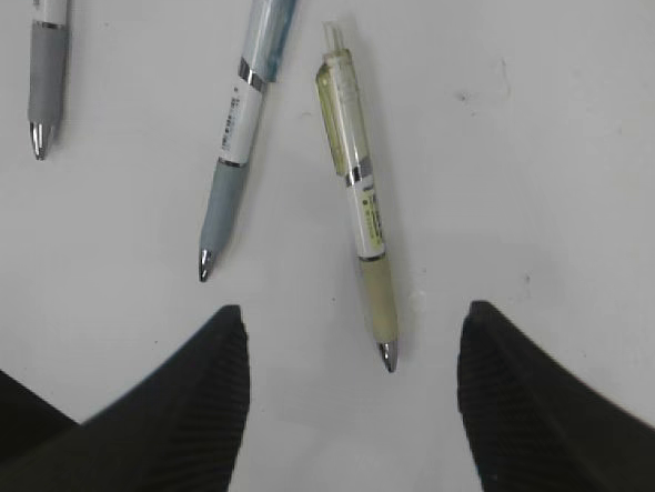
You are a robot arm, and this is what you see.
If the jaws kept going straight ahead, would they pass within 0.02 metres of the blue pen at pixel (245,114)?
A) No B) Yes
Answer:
A
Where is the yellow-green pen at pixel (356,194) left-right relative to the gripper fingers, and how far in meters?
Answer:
0.004 metres to the right
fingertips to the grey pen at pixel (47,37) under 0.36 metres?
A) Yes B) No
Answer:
A
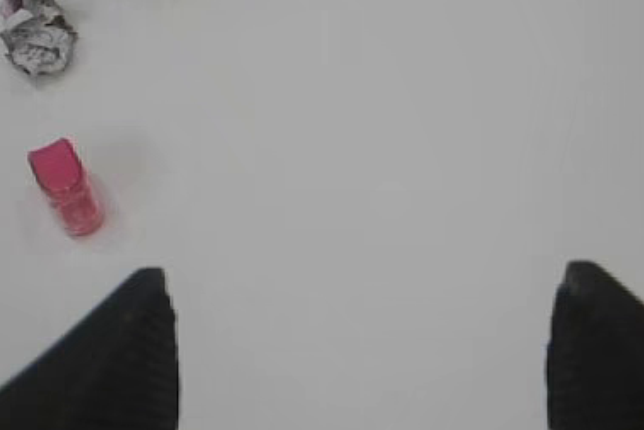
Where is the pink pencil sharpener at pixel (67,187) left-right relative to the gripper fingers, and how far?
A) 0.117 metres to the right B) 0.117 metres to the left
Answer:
B
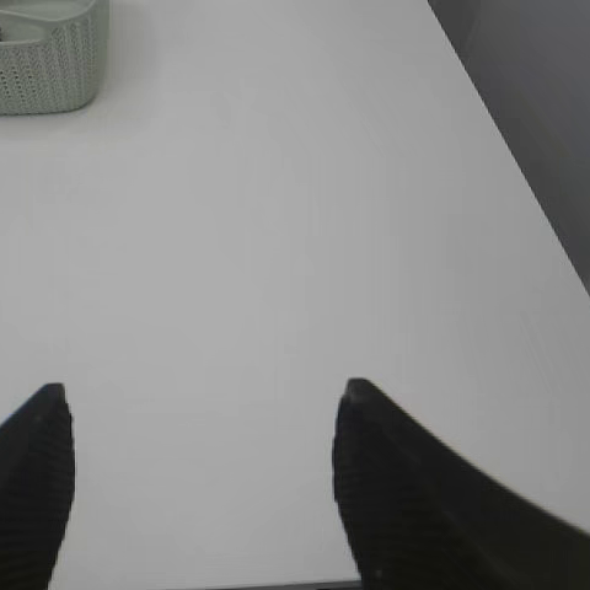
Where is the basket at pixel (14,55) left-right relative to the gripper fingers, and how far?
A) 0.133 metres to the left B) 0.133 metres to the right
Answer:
A
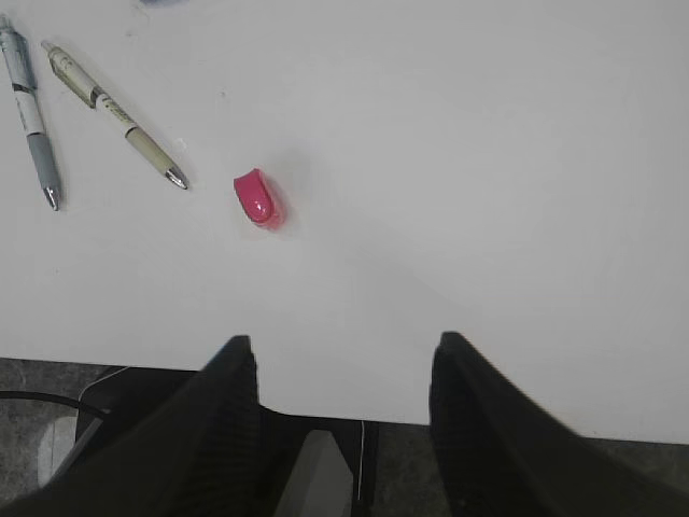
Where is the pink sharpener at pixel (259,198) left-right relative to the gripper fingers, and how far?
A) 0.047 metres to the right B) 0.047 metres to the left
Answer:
B
